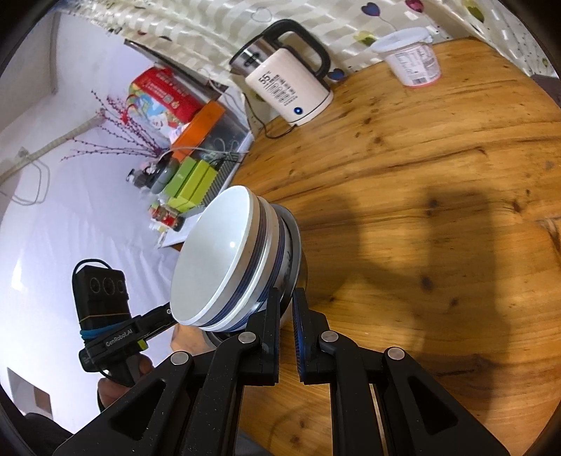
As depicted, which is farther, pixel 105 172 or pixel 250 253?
pixel 105 172

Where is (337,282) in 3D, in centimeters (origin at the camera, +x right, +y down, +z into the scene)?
(5.9, 4.5, 21.1)

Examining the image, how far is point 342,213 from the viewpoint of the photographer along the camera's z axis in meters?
0.251

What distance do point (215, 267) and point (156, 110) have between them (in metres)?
0.786

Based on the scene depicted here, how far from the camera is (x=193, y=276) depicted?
0.563 feet

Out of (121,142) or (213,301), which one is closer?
(213,301)

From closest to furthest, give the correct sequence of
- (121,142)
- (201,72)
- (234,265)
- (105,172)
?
1. (234,265)
2. (201,72)
3. (121,142)
4. (105,172)

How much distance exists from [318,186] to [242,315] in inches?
9.31

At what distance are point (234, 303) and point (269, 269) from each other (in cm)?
2.8

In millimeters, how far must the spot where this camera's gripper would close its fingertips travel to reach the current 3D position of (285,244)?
33

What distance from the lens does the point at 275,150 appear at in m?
0.496

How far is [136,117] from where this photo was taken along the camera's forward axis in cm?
77.5

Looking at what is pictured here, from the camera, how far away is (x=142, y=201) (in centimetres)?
107.4

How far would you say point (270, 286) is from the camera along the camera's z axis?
0.124 metres

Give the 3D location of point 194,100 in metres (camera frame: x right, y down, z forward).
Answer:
(-0.339, -0.544, 0.679)

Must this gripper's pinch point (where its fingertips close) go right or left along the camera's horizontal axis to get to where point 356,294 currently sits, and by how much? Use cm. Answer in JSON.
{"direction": "right", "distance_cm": 7.1}

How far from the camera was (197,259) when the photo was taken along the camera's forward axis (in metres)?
0.182

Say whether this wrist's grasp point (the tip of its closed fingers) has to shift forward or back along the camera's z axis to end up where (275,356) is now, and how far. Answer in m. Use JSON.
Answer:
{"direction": "back", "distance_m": 0.057}

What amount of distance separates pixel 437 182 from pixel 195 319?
0.241 m

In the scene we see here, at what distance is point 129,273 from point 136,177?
0.557m

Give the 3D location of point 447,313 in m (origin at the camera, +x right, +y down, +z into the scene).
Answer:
(0.127, 0.057, 0.119)

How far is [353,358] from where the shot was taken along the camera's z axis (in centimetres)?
6.1

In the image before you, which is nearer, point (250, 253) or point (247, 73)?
point (250, 253)

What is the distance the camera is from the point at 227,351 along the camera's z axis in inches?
2.75

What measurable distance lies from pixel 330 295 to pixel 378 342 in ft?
0.239

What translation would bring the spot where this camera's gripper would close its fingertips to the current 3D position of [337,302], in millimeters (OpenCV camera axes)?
(55, 26, 71)

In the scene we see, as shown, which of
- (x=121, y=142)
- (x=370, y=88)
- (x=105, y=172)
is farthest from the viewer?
(x=105, y=172)
